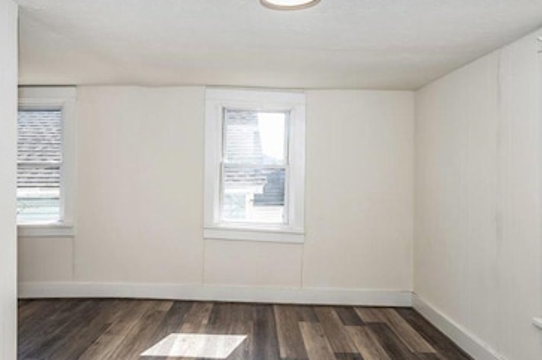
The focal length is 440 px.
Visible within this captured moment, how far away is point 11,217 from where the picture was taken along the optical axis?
2.25 metres

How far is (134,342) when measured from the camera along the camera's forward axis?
3.34 meters

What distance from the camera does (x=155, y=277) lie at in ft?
14.8

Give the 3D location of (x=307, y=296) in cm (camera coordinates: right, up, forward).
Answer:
(37, -120, 453)

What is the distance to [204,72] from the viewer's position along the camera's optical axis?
3.83m

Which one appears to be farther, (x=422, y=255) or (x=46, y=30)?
(x=422, y=255)

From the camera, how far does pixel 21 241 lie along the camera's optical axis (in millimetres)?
4399

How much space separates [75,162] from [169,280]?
1.56m

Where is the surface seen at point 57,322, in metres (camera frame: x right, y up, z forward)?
(-1.88, -1.25, 3.78)

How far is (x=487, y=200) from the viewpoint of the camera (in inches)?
124

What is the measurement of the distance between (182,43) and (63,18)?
2.54 ft

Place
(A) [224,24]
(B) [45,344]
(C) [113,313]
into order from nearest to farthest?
(A) [224,24] < (B) [45,344] < (C) [113,313]

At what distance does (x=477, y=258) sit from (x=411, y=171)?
4.79ft

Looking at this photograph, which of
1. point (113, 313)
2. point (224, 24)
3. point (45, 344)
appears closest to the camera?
point (224, 24)

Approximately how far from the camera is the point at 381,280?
4.58 metres

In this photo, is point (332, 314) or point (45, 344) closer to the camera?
point (45, 344)

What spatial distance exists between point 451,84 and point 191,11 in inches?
94.4

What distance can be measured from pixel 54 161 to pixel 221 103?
1848 millimetres

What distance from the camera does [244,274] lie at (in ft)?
14.9

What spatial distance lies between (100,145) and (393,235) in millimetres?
3188

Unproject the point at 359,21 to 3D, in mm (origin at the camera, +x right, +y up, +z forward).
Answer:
(499, 902, 2492)

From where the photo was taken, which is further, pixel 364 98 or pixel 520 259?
pixel 364 98

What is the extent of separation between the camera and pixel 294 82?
420cm
